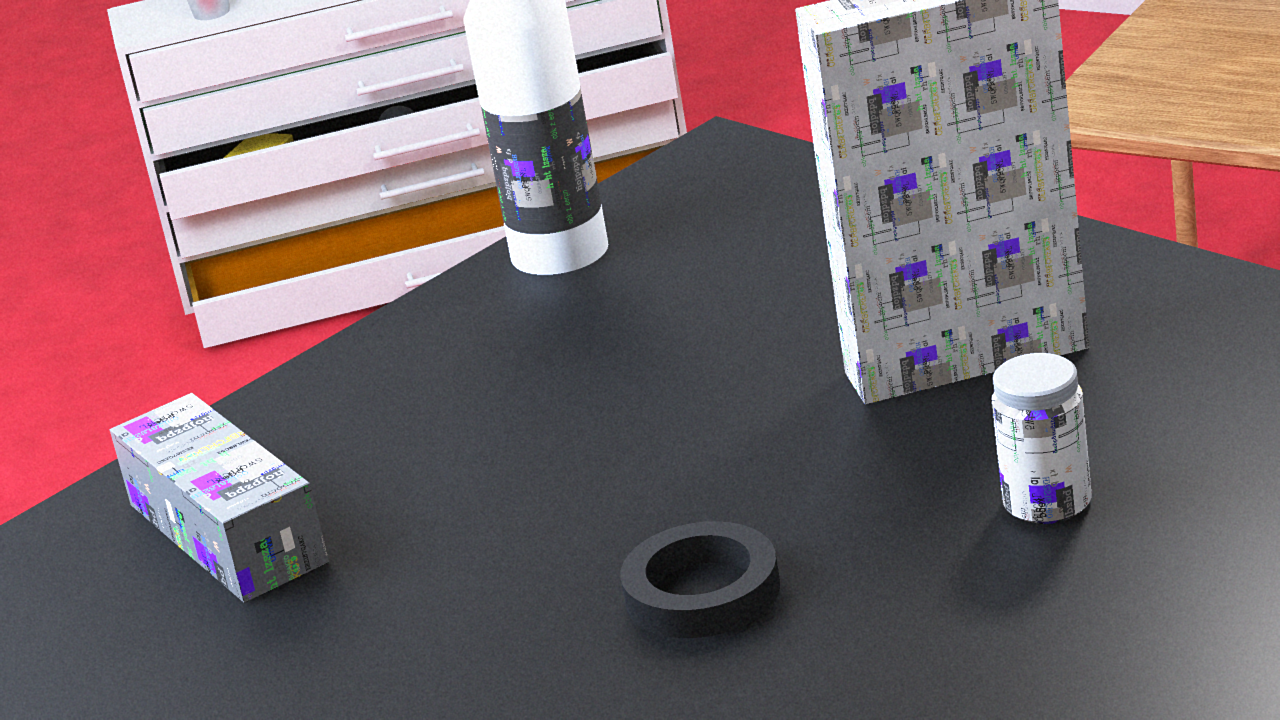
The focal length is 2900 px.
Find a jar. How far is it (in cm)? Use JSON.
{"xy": [1041, 438], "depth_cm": 205.2}
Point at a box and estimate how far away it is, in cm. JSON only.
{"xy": [944, 186], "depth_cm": 220.6}
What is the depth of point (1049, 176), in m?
2.223
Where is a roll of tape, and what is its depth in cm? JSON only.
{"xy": [706, 606], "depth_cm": 202.6}
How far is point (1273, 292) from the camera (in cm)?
233.4
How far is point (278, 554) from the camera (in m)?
2.169
